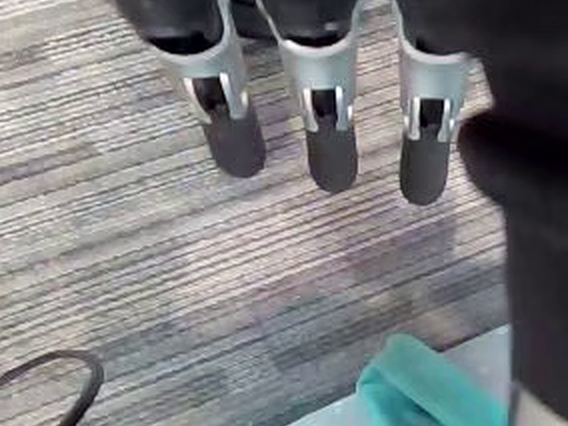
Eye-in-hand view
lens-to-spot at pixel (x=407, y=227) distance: 54 cm
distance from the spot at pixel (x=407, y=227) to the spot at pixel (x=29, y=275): 31 cm
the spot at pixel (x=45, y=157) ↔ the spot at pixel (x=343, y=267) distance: 24 cm
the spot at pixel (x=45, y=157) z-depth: 49 cm
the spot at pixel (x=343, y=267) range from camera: 54 cm
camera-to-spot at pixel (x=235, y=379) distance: 54 cm
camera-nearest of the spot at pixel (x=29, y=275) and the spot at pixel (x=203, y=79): the spot at pixel (x=203, y=79)
